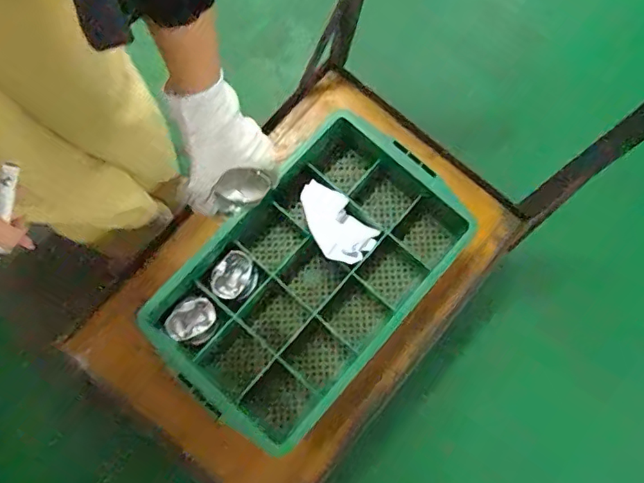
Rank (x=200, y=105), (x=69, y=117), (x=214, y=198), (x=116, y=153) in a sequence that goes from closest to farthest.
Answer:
(x=200, y=105) → (x=214, y=198) → (x=69, y=117) → (x=116, y=153)

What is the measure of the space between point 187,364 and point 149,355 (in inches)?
9.28

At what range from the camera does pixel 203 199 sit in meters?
0.524

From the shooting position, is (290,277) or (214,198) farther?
(290,277)

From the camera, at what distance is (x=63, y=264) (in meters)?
1.005

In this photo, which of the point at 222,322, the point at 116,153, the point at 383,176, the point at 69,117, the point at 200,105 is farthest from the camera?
the point at 383,176

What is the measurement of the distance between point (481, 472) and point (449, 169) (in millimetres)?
577

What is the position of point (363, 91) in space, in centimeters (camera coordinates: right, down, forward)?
(8.4, -30.5, 103.7)

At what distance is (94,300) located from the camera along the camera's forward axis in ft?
3.344

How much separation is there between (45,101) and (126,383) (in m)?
0.563

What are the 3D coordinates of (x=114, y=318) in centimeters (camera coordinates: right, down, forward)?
(-41.3, 15.3, 102.2)

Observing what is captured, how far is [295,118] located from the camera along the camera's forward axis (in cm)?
101.0

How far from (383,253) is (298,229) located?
0.162m

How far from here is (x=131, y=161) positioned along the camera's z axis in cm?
81.5

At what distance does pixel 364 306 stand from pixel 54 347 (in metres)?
0.578

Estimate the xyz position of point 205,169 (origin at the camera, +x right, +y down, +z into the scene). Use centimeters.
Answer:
(-11.3, -7.0, 49.9)

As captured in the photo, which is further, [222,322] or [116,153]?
[222,322]

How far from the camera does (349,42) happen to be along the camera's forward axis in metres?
0.988

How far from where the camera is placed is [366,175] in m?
0.983

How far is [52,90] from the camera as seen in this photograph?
2.064 ft

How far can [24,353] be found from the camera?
969 millimetres

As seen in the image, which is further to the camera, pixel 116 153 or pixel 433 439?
pixel 433 439

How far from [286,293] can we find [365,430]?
0.341 metres
